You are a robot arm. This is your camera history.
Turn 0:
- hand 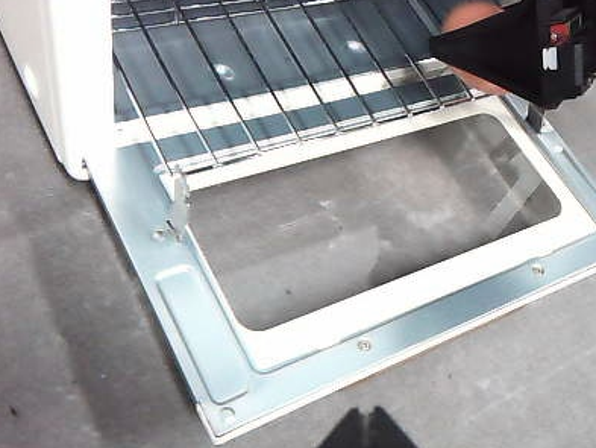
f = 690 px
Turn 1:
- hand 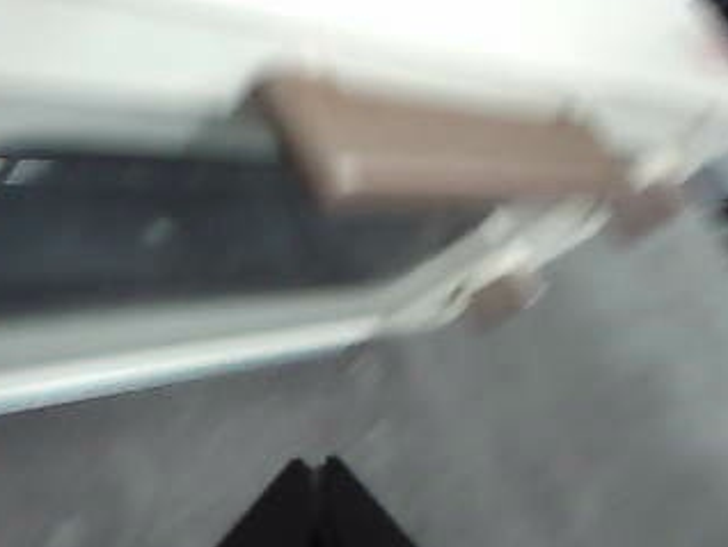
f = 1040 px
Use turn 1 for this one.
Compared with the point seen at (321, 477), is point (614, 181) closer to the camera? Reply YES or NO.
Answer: NO
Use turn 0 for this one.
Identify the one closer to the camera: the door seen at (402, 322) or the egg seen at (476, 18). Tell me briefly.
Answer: The door is in front.
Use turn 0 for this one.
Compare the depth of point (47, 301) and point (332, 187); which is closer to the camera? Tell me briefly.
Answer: Going with point (47, 301).
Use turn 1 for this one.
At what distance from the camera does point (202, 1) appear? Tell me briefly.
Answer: It's 16.1 cm away.
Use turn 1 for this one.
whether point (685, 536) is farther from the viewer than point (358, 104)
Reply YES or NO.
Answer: YES
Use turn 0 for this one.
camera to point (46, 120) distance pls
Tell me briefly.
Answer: 37.3 cm.
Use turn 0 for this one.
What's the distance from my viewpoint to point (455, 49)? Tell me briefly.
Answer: I'd estimate 41.8 cm.
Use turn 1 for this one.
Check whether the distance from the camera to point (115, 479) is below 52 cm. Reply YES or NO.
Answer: YES
